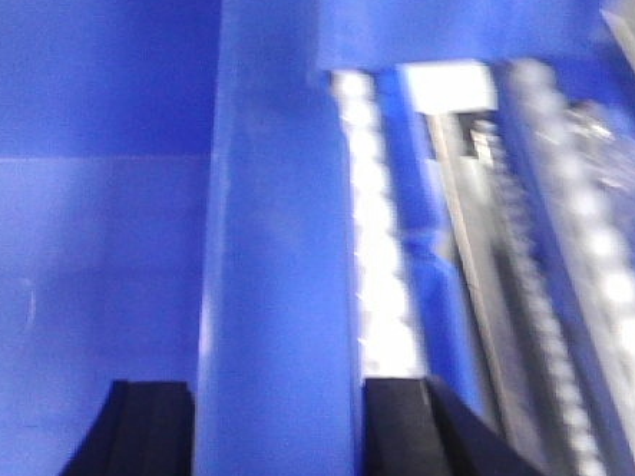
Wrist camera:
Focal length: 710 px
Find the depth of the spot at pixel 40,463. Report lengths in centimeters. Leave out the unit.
25.0

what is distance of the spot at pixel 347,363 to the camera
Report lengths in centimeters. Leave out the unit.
11.2

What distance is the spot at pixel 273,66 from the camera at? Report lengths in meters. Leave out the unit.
0.165

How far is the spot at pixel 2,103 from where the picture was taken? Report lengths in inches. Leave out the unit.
11.0

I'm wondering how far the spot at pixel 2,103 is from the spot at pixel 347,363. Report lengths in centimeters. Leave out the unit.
22.6

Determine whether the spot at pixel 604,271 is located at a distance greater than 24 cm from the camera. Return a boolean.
True

